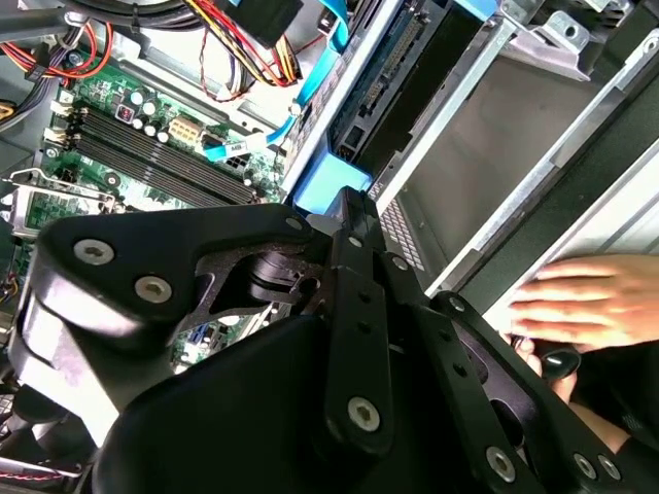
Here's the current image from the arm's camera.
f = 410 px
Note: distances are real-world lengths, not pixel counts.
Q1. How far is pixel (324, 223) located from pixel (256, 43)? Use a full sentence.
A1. In the real scene, pixel (324, 223) and pixel (256, 43) are separated by 13.7 cm, point to point.

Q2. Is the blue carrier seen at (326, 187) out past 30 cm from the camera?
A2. Nope

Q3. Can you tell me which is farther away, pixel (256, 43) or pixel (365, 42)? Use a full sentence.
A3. As for pixel (256, 43) and pixel (365, 42), the farther away is pixel (256, 43).

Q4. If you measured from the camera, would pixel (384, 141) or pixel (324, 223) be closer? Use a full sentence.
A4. Checking pixel (384, 141) against pixel (324, 223), the one with less depth is pixel (324, 223).

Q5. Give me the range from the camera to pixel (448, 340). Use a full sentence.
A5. Measured from the camera, pixel (448, 340) is 9.4 cm away.

